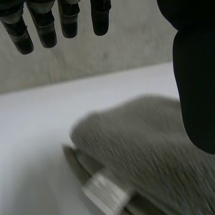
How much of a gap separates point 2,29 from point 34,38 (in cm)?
8.7

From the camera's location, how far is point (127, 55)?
758 millimetres

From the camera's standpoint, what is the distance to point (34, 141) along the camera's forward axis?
1.279 feet

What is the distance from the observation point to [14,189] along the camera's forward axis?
28.9 centimetres

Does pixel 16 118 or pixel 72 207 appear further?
pixel 16 118

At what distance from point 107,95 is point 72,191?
34.0 centimetres

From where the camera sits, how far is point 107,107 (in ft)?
1.726

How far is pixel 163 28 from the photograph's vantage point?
800mm

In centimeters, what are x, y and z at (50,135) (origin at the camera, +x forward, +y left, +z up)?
(40.8, 12.5, -6.0)

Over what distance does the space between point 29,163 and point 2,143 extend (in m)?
0.088

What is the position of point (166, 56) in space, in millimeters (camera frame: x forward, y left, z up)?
(860, -273, 233)

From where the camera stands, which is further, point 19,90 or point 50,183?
point 19,90

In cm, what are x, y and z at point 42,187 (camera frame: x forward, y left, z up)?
(29.5, 10.3, -12.7)

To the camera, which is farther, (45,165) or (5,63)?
(5,63)

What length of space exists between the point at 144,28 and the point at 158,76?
0.207 metres

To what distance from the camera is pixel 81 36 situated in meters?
0.648

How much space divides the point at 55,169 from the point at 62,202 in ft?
0.210

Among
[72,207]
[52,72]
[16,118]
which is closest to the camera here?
[72,207]

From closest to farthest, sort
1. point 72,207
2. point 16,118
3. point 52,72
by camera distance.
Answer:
point 72,207
point 16,118
point 52,72

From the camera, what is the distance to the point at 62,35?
2.025 ft

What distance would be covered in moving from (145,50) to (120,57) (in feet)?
0.412

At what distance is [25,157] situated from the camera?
34.8 centimetres

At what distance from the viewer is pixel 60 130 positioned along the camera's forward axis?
42.4 cm
